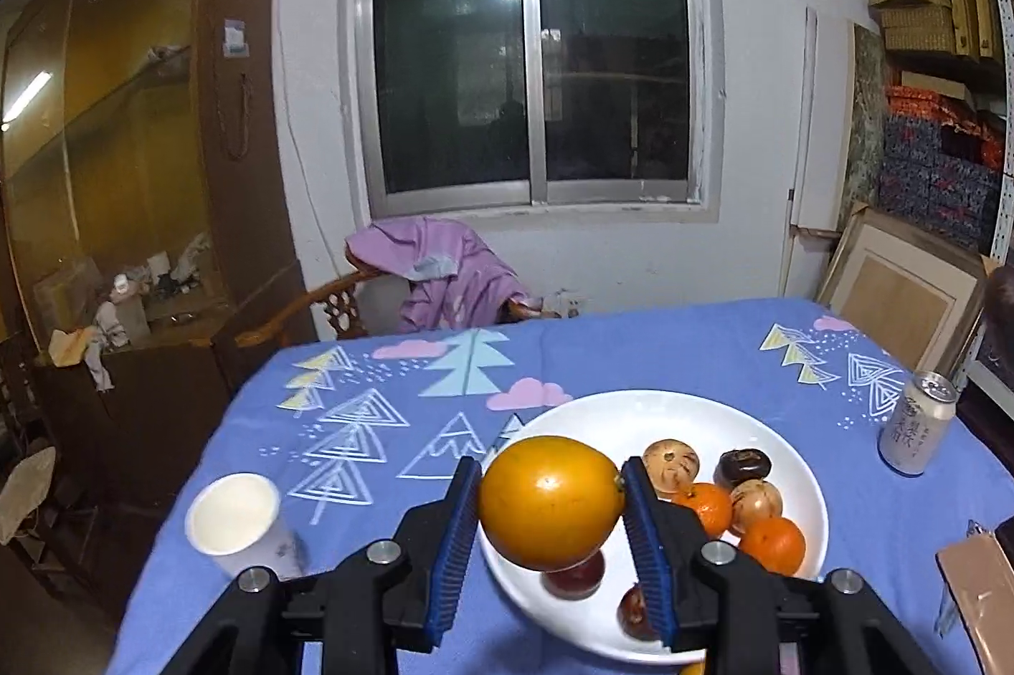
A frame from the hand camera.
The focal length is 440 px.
> If the paper cup drifted to the right in the image and the yellow fruit at 549,491 didn't move, would the two get closer horizontally?
yes
> Which side of the paper cup is the inner side, facing the yellow fruit at 549,491, in the image, right or left?
right
